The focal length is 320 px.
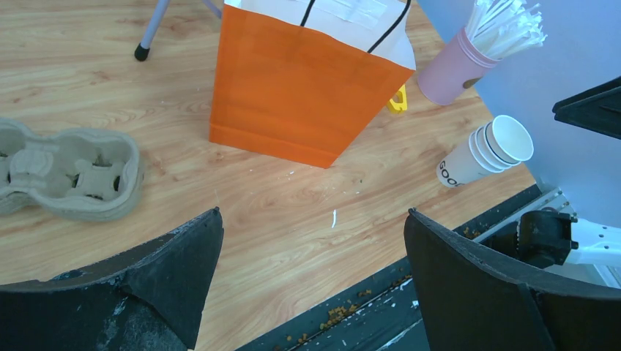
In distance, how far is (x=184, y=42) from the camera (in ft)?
1.895

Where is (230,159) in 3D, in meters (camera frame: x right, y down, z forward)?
(-0.141, -0.032, 0.520)

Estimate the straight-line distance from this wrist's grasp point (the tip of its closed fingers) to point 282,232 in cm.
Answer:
36.2

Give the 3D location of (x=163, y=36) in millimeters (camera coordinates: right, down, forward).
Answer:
(-276, -257, 568)

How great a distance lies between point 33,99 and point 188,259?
52.2cm

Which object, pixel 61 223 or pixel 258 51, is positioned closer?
pixel 258 51

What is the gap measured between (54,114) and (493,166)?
0.700 meters

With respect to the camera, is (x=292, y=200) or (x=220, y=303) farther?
(x=292, y=200)

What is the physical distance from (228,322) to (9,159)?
33.3 cm

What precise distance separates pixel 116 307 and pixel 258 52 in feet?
1.046

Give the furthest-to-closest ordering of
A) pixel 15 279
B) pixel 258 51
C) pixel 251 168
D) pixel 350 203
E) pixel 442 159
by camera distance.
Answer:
pixel 442 159, pixel 350 203, pixel 251 168, pixel 15 279, pixel 258 51

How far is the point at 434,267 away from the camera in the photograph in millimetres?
111

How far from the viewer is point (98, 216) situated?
0.364m

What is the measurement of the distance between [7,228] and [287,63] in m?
0.396

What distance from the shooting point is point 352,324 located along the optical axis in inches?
18.98

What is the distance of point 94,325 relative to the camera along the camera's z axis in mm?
61

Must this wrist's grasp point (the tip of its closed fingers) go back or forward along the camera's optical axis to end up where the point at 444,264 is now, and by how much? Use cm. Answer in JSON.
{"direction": "back", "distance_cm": 4.7}

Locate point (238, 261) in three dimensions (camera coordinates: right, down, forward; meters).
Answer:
(-0.114, 0.121, 0.462)

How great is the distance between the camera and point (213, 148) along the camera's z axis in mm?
517

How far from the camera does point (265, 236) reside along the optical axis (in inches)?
19.29

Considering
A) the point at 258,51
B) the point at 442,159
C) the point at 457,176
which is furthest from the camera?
the point at 442,159

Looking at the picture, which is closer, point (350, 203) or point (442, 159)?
point (350, 203)

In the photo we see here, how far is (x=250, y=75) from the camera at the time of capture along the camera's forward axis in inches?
14.72

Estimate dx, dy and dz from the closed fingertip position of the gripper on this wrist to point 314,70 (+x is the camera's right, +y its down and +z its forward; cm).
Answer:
(-0.1, -14.1, 21.2)

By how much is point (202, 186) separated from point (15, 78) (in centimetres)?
30.7

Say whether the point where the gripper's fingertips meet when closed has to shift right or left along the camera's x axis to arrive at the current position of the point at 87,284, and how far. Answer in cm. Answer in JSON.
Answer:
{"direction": "left", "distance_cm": 4.5}

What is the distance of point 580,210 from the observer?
77.2 centimetres
